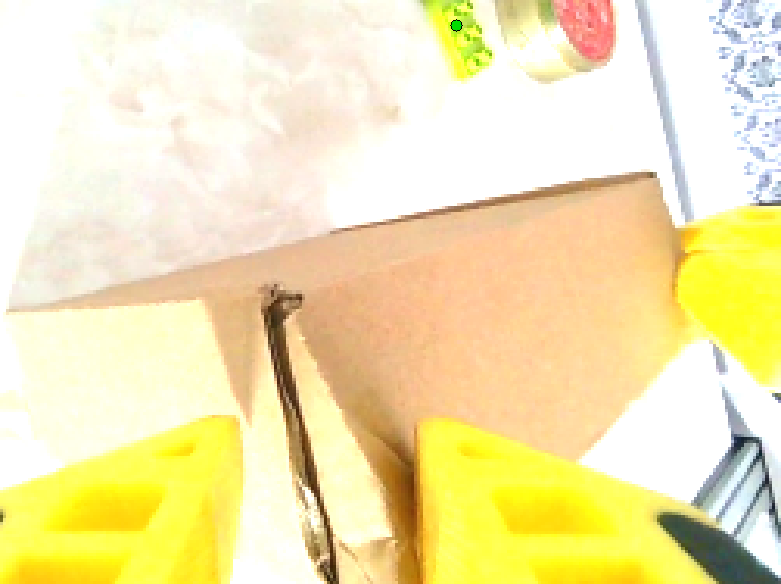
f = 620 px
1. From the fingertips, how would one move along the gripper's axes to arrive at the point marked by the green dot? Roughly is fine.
79 millimetres to the right, then 15 millimetres up, then 322 millimetres forward
